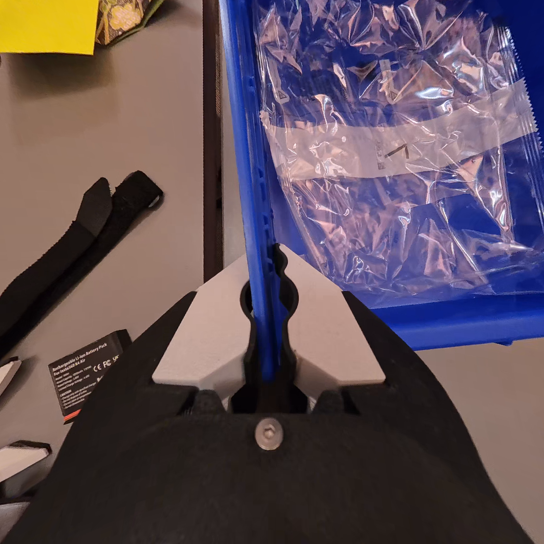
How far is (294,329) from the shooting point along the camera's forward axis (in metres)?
0.08

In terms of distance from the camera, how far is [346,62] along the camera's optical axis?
16.9 cm

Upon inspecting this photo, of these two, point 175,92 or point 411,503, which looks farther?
point 175,92

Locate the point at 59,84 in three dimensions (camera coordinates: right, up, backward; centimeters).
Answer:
(-15.6, 13.7, -17.0)

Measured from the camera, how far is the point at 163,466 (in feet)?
0.15

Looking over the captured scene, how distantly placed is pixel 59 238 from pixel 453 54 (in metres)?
0.31

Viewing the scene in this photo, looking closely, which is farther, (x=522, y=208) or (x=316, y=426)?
(x=522, y=208)

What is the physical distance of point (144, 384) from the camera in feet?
0.20

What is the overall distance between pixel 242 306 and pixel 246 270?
0.02m

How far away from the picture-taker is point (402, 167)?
0.559ft

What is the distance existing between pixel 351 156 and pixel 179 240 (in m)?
0.14

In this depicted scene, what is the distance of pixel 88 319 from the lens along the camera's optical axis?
16.3 centimetres

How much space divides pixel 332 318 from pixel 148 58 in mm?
221

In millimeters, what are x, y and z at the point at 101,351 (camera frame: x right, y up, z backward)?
(-110, -51, -151)

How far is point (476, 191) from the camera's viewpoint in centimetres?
17.2

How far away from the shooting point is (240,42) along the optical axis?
0.11 metres

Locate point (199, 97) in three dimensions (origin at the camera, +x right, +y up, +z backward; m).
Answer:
(-0.052, 0.124, -0.167)

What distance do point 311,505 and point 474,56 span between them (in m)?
0.27

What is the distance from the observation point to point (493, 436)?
0.18m

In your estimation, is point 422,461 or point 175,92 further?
point 175,92

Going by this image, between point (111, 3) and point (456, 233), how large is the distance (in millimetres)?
299
